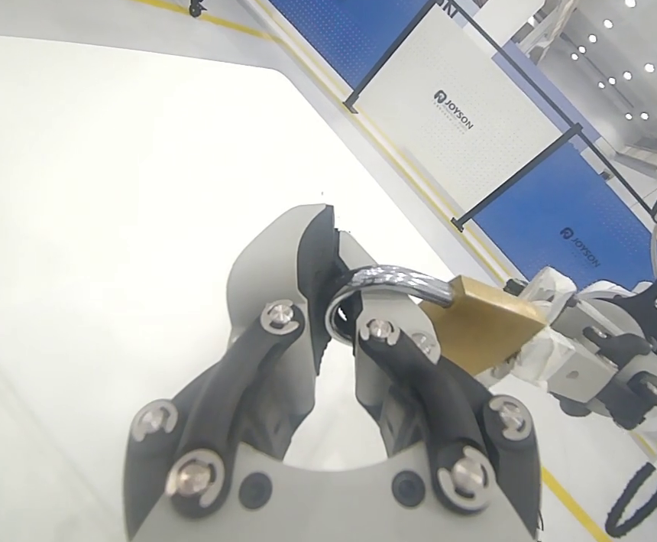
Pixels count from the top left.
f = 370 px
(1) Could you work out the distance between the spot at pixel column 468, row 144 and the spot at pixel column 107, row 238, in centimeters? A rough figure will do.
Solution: Approx. 291 centimeters.
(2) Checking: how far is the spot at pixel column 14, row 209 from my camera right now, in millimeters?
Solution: Approx. 244 millimeters.
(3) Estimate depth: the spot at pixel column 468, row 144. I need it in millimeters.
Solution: Approx. 2723 millimeters.
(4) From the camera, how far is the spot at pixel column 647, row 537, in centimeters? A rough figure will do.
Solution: Approx. 217 centimeters.
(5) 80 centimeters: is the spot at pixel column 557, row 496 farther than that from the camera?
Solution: Yes.
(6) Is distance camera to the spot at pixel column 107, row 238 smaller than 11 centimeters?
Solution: No.
